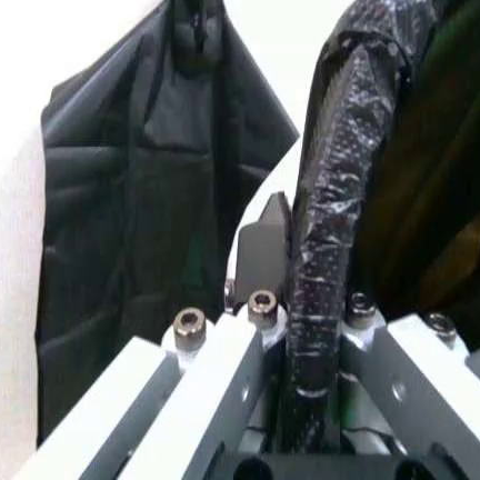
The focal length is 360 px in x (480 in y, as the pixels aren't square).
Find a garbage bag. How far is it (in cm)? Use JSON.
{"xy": [165, 136], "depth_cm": 37.1}
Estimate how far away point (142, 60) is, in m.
0.335
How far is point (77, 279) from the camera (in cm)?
32.0
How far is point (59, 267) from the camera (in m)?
0.300
